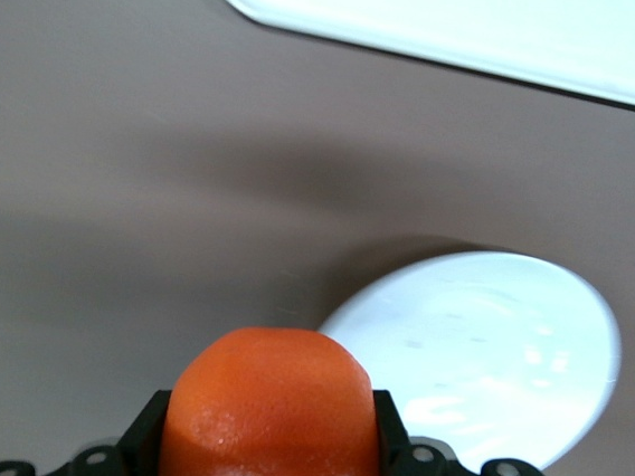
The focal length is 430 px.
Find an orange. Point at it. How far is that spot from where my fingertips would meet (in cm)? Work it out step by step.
Where the fingertips would meet: pixel (272, 407), depth ~ 16.4 cm
Orange: pixel (269, 424), depth ~ 11.2 cm
Ahead = object depth - fingertip depth = 11.2 - 16.4 = -5.2 cm
Right of the fingertips ~ 0.3 cm
Down from the fingertips ~ -1.5 cm
Distance = sqrt(ahead**2 + right**2 + down**2) = sqrt((-5.2)**2 + 0.3**2 + (-1.5)**2) = 5.4 cm
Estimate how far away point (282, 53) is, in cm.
23.7
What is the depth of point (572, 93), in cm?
25.9
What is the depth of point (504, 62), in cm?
24.7
